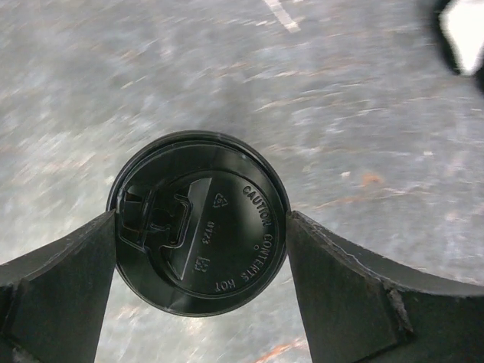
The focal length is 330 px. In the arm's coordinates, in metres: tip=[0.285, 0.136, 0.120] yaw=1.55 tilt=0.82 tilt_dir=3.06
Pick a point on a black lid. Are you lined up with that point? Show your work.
Black lid: at (198, 200)
Where the gripper would land if lowered straight down: (201, 217)
Gap right in the image ≈ -0.001 m
Gap up in the image ≈ 0.008 m
Image right, in the arm's axes = (cos(yaw), sin(yaw)) = (cos(1.55), sin(1.55)) = (0.021, 1.000)
Image up, in the arm's axes = (-sin(yaw), cos(yaw)) = (-1.000, 0.021)
Move = gap right × image right + gap up × image up = -0.001 × (0.021, 1.000) + 0.008 × (-1.000, 0.021) = (-0.008, -0.001) m
Target = tip + move = (0.285, 0.136) + (-0.008, -0.001) = (0.277, 0.135) m
Length of the move = √((-0.008)² + (-0.001)²) = 0.008 m
Lined up (within 0.02 m)? 0.008 < 0.02, so yes
